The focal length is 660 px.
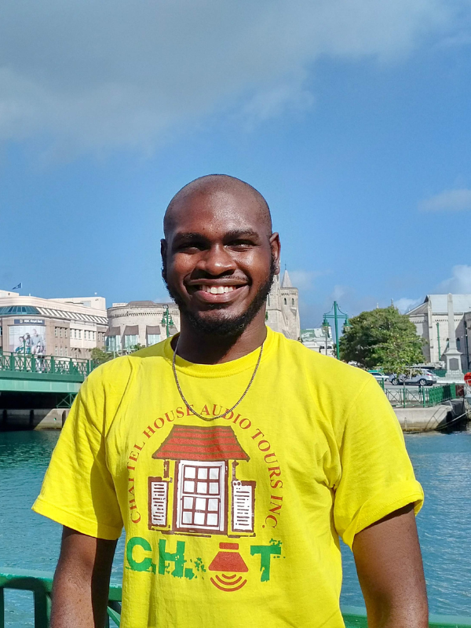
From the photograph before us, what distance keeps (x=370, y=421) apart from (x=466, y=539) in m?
13.5

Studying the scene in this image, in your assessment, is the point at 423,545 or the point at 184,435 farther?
the point at 423,545

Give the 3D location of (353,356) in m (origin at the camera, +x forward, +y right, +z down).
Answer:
(66.06, 11.76, 4.26)

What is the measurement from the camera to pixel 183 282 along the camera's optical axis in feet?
6.86

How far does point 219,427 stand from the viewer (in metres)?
1.88

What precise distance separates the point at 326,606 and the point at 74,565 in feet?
2.53

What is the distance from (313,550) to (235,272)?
2.75ft

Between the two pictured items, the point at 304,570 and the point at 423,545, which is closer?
the point at 304,570

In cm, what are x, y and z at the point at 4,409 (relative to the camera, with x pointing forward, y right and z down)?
(4438, -1545, 637)

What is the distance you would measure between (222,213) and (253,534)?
0.94 metres

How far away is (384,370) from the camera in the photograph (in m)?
53.4

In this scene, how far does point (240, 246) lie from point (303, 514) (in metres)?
0.81

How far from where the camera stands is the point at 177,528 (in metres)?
1.88

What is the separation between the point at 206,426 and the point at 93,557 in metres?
0.58

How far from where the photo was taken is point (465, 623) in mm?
2176

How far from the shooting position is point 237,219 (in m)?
2.02

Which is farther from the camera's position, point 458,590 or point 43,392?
point 43,392

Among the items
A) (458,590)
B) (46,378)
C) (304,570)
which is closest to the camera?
(304,570)

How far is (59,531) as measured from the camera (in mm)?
15477

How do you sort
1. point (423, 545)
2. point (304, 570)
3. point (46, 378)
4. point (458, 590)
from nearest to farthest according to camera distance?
point (304, 570) → point (458, 590) → point (423, 545) → point (46, 378)

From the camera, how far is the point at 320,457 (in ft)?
6.00

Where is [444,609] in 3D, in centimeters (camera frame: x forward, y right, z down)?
(980, 309, 436)

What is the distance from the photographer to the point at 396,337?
6109 centimetres
